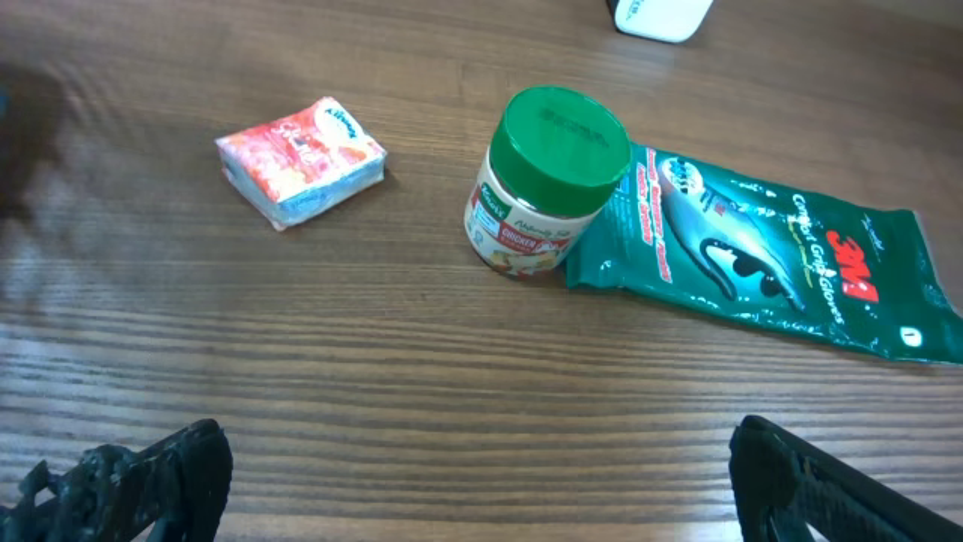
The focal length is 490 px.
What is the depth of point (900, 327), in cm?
33.3
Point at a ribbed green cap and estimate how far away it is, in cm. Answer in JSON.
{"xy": [560, 142], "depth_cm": 22.8}
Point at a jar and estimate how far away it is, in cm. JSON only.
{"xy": [552, 170], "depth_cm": 21.9}
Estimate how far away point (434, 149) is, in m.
0.32
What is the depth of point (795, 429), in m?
0.28
